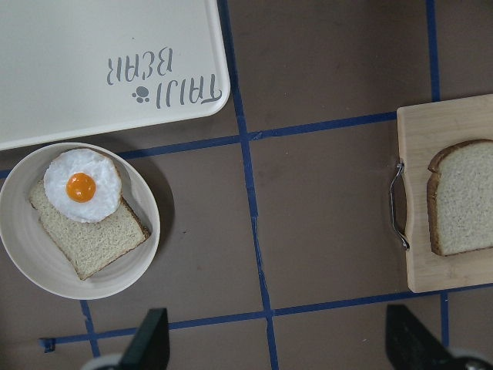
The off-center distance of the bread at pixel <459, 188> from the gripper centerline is 0.239 m right.
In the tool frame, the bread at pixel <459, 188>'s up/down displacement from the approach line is 0.024 m up.
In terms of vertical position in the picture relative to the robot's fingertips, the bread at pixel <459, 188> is further up.
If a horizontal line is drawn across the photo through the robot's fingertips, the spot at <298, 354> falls below it.
